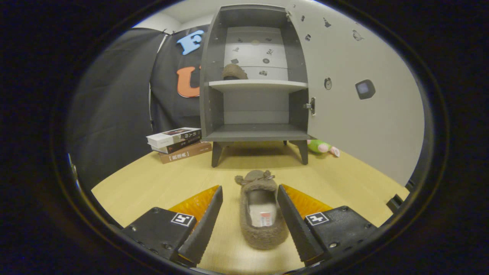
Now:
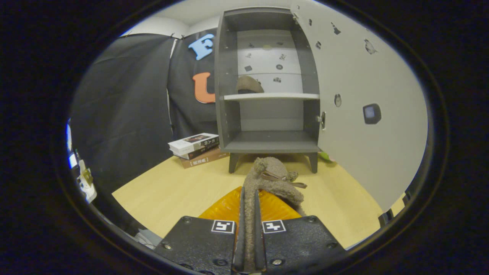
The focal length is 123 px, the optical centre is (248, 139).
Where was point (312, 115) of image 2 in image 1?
[299, 105]
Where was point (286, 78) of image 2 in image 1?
[272, 71]
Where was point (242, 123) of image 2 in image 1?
[226, 115]
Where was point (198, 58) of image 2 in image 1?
[184, 53]
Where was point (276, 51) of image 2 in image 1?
[264, 46]
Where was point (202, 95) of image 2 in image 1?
[185, 89]
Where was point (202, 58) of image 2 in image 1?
[189, 53]
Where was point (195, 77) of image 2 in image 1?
[179, 71]
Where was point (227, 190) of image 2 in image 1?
[208, 185]
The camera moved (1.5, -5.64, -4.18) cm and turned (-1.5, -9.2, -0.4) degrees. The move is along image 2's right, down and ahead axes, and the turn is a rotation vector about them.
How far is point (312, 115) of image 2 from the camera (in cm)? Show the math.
In image 1: (299, 105)
Lens distortion: too large to triangulate
Depth by eye ≈ 47.4 cm
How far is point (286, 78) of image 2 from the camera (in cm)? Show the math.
In image 1: (272, 71)
Lens distortion: too large to triangulate
Depth by eye ≈ 57.6 cm
